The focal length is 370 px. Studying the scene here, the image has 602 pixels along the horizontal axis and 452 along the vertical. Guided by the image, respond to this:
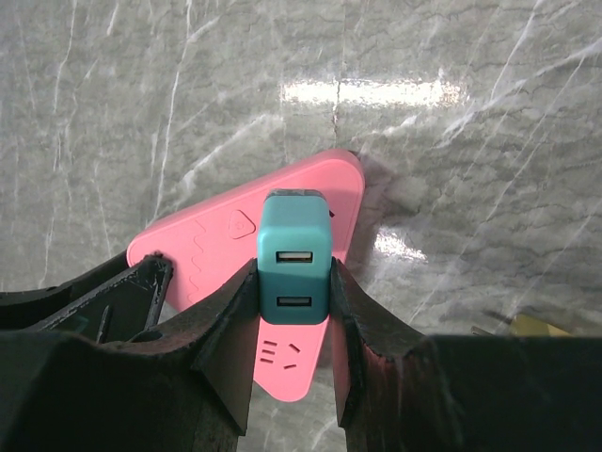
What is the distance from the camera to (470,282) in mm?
189

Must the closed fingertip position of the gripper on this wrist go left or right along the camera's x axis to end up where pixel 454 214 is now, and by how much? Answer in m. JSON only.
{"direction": "right", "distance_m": 0.079}

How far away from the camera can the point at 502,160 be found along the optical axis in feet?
0.559

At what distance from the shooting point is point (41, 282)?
1.347 ft

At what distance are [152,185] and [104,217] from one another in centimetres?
7.6

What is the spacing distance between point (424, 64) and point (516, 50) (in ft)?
0.128

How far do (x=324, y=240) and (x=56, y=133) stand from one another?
1.080 ft

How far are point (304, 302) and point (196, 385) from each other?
62 mm

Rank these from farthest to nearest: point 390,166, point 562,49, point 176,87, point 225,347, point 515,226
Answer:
point 176,87 > point 390,166 > point 515,226 > point 562,49 > point 225,347

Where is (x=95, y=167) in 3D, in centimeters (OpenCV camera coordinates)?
(-18.4, -4.9, 31.9)

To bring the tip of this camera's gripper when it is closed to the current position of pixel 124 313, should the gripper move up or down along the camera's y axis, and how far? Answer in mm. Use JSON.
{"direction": "down", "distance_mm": 28}

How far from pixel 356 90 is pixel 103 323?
0.589ft

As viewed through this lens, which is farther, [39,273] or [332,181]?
[39,273]

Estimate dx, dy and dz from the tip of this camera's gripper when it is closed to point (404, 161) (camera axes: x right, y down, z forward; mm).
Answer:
(56, -51, 43)

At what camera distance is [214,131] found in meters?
0.247

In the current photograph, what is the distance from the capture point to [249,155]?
23.8cm

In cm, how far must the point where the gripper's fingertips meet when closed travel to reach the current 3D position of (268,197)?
3.1

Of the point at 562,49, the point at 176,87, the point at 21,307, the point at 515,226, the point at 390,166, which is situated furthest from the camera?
the point at 176,87

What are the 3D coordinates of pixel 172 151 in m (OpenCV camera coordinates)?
(-0.099, -0.053, 0.270)

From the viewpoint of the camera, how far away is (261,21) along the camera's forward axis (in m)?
0.214

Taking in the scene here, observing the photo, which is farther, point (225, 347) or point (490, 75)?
point (490, 75)

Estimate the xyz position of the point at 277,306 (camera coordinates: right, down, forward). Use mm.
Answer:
(-8, 22, 98)

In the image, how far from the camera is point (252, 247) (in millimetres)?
188

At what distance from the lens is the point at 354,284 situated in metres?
0.116

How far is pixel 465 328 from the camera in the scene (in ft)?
0.639

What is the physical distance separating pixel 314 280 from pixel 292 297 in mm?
10

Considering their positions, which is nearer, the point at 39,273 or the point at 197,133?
the point at 197,133
